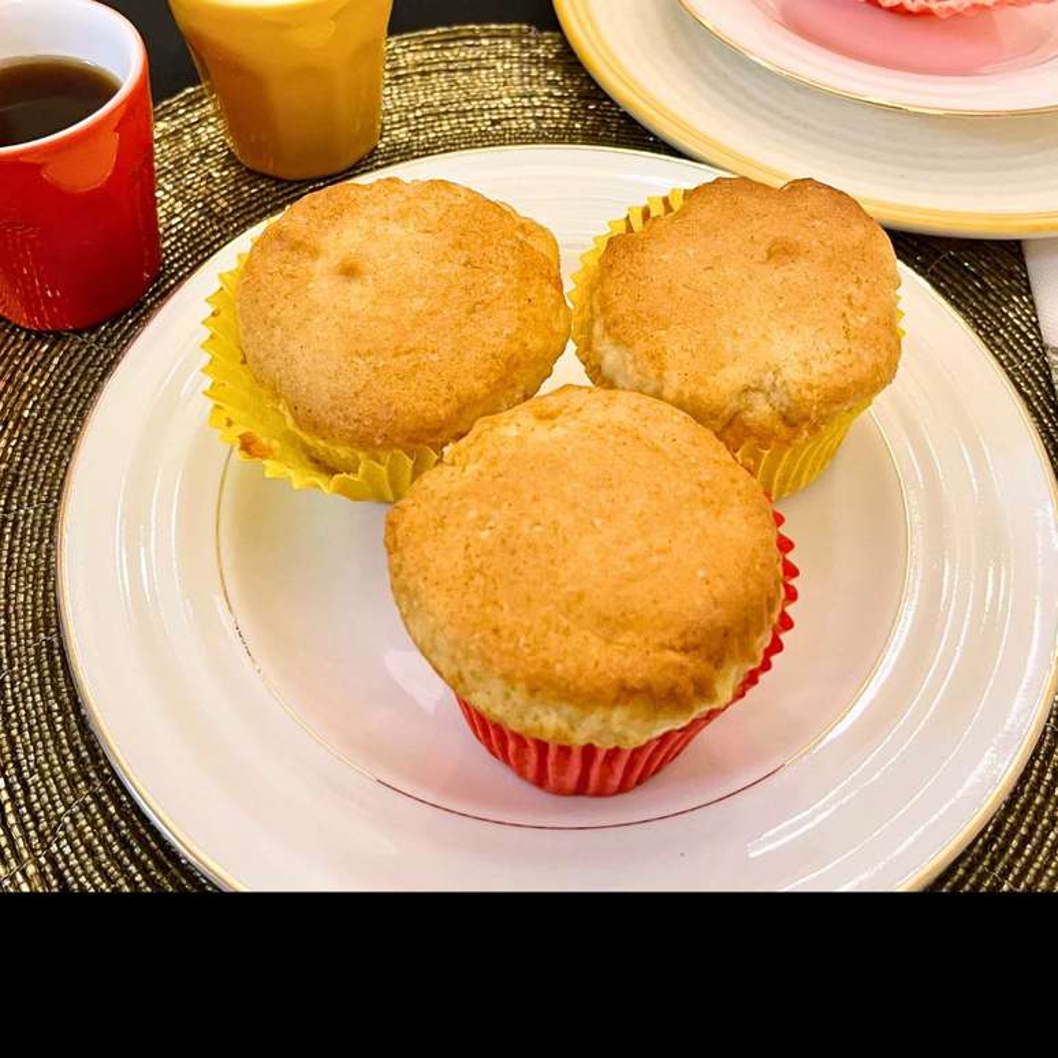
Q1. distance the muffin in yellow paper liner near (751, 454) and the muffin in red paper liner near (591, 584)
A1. Estimated: 6.7 cm.

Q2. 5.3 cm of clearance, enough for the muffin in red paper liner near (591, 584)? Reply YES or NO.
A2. NO

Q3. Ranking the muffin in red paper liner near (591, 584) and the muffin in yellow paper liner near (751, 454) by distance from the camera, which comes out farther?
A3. The more distant is the muffin in yellow paper liner.

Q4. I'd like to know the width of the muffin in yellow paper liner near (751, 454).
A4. Around 7.0 cm, I'd say.

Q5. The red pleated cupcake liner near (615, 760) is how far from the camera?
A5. Close to 31.7 cm.

